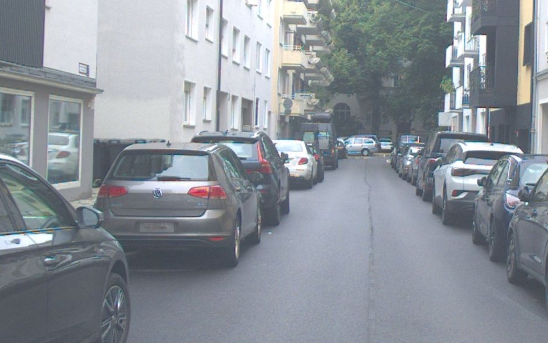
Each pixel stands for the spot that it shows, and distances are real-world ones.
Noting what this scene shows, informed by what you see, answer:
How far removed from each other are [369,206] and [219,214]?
1160 centimetres

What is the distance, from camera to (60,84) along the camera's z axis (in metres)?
19.1

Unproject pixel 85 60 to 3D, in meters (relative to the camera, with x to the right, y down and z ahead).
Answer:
(-4.04, -2.29, 21.29)

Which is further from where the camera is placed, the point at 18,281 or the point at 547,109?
the point at 547,109

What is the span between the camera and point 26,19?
1317 cm

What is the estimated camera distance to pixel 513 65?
3570 centimetres

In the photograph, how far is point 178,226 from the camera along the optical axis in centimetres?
1142

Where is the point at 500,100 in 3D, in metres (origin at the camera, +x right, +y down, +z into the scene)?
(8.63, -2.56, 35.77)

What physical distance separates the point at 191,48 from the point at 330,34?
45.3m

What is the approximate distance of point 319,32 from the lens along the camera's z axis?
235 feet

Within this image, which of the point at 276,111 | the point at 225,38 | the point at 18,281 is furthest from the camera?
the point at 276,111

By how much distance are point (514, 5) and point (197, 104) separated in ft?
40.9

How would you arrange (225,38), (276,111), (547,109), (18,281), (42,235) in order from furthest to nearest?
(276,111) > (225,38) > (547,109) > (42,235) > (18,281)

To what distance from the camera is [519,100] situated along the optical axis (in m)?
35.5

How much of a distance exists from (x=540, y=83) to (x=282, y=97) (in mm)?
29735

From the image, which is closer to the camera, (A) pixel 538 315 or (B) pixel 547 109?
(A) pixel 538 315

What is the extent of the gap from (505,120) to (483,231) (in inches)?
969

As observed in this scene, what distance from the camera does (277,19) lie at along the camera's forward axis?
185ft

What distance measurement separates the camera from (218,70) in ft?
125

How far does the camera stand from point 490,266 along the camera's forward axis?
1247cm

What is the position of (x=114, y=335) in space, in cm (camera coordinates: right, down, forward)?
(-109, 108, 684)

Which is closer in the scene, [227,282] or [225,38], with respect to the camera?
[227,282]

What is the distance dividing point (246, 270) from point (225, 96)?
97.0ft
